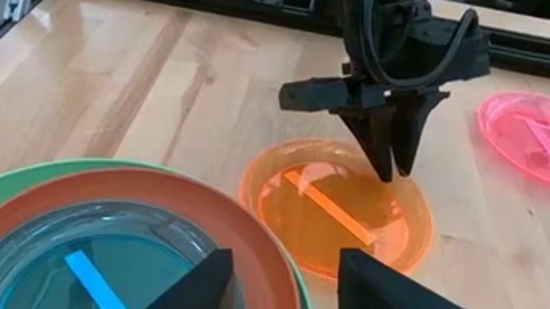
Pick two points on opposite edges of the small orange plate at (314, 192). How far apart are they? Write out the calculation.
Physical size ≈ 15.9 cm
Edges: (252, 162), (419, 260)
Size in pixels = √((419 − 252)² + (260 − 162)²) = 194 px
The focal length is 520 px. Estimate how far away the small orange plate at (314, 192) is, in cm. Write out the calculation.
Depth = focal length × physical size ÷ size in pixels = 520 × 15.9 ÷ 194 = 42.6 cm
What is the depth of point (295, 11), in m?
0.643
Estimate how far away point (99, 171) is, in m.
0.340
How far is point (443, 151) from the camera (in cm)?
50.2
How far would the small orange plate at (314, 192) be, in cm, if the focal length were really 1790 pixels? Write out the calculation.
Depth = focal length × physical size ÷ size in pixels = 1790 × 15.9 ÷ 194 = 146.7 cm
